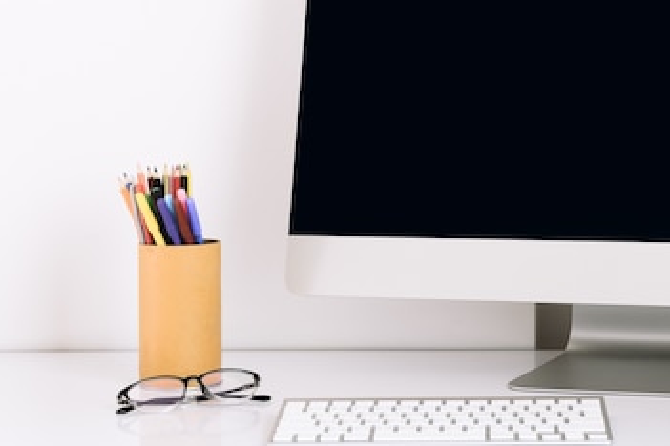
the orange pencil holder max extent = 0.12 meters
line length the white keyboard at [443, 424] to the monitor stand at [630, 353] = 0.32 meters
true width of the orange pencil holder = 0.07 meters
